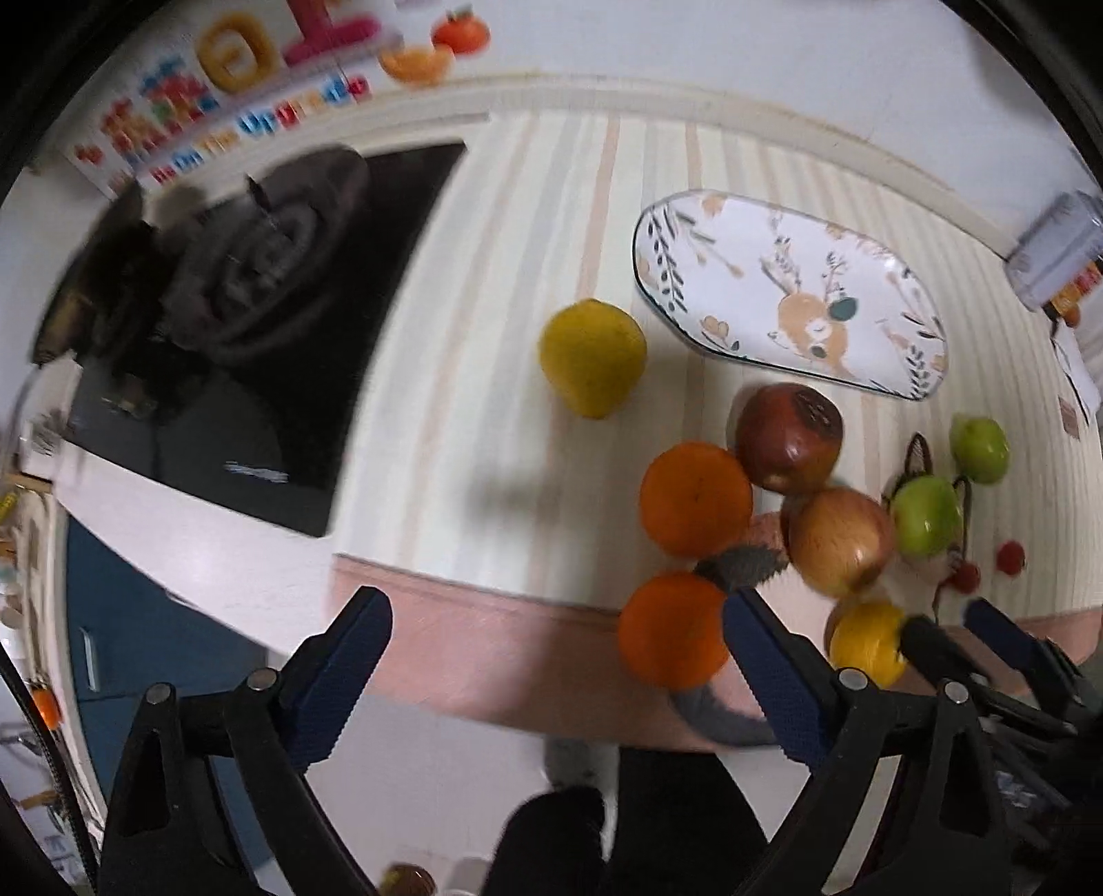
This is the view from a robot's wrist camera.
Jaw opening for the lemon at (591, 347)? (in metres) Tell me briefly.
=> The width of the lemon at (591, 347) is 0.059 m.
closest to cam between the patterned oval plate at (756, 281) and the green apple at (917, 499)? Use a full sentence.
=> Looking at the patterned oval plate at (756, 281) and the green apple at (917, 499), what sits nearer the lens is the green apple.
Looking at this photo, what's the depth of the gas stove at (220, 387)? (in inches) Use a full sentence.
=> Measured from the camera, the gas stove at (220, 387) is 11.7 in away.
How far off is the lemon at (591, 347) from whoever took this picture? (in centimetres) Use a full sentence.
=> In this image, the depth of the lemon at (591, 347) is roughly 21.5 cm.
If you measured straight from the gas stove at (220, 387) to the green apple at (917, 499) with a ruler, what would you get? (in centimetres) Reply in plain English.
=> Straight-line distance, the gas stove at (220, 387) to the green apple at (917, 499): 56.3 cm.
